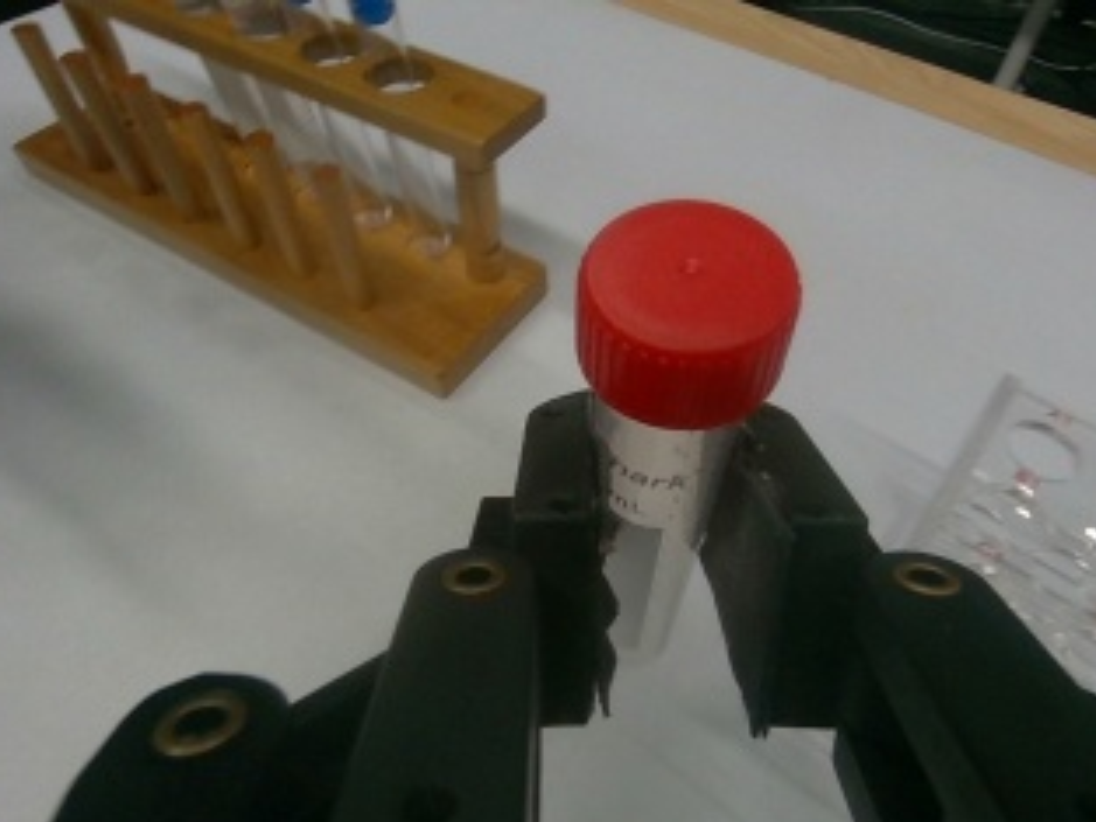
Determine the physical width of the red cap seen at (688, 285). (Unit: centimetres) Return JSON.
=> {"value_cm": 1.8}
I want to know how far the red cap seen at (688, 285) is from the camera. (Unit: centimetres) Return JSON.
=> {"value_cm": 6.4}
